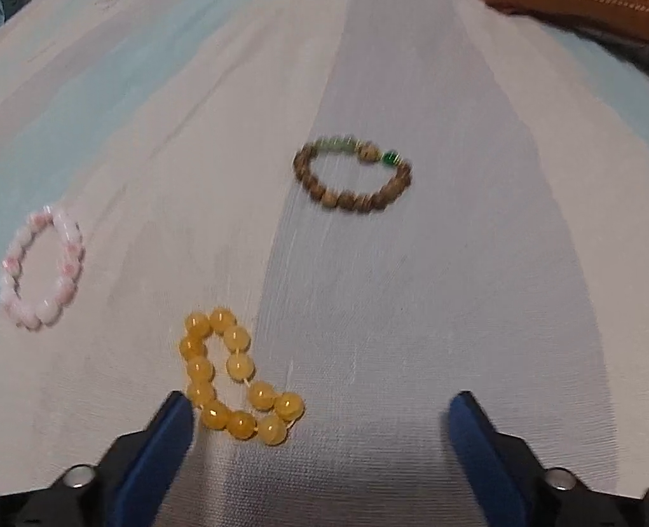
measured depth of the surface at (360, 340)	5.8 inches
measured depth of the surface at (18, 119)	12.0 inches
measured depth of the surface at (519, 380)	5.3 inches
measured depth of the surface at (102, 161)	9.0 inches
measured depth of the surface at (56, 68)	15.4 inches
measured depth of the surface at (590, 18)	16.1 inches
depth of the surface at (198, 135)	9.3 inches
